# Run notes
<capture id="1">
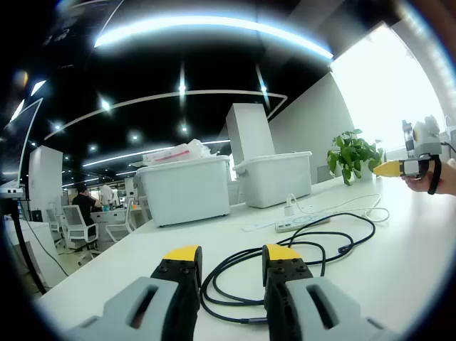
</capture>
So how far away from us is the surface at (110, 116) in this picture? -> 2.570 metres
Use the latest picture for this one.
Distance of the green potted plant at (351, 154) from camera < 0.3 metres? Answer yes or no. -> no
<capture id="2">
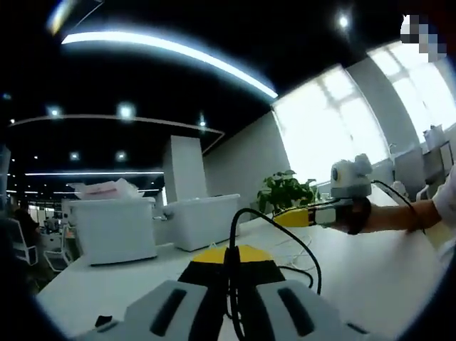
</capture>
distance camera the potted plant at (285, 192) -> 0.889 metres
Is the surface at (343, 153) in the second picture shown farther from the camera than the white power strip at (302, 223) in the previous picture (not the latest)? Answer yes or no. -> yes
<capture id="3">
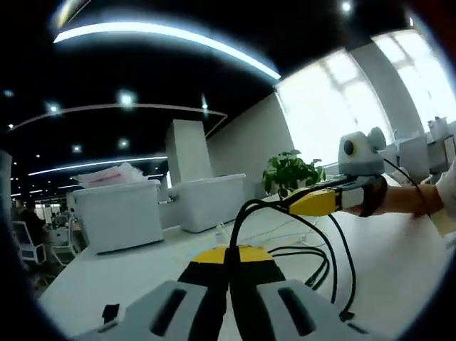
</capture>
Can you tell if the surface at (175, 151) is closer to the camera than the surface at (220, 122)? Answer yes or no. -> yes
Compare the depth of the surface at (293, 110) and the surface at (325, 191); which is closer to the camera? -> the surface at (325, 191)
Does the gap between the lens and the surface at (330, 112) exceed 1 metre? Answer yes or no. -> yes
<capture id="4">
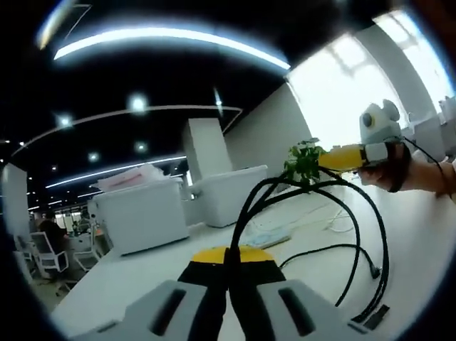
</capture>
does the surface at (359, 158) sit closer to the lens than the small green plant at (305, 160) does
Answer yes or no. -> yes
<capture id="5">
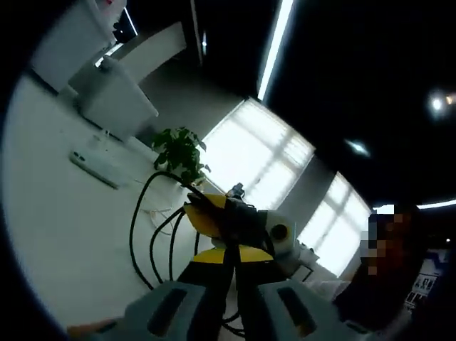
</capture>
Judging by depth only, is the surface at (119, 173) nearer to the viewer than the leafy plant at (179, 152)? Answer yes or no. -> yes
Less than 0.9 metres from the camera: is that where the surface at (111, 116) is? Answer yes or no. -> yes
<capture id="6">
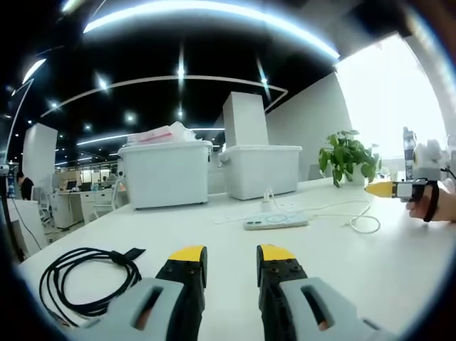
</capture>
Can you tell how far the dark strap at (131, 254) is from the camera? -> 0.192 metres
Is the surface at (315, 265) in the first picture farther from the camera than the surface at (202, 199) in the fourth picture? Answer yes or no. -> no
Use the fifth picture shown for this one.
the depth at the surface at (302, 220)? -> 2.675 metres
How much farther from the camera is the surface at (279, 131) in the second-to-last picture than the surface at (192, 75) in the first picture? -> 0.567 metres
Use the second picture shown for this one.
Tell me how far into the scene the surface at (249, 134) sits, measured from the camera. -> 3.397 metres
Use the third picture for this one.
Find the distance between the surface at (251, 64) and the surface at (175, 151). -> 2.200 metres
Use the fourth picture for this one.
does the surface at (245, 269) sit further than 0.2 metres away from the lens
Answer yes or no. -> no
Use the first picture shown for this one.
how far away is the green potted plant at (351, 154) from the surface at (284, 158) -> 0.424 metres
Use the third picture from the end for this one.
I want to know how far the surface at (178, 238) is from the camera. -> 0.599 metres
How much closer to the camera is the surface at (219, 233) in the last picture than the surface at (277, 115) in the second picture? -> 2.565 metres
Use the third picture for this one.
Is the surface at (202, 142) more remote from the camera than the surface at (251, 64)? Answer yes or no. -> yes
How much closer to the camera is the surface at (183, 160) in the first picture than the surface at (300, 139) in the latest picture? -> 2.504 metres
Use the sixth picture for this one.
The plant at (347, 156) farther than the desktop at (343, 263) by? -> 0.503 metres
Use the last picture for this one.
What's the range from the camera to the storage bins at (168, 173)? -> 0.593 metres
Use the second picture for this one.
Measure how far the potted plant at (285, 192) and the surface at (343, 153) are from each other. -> 1.867 metres
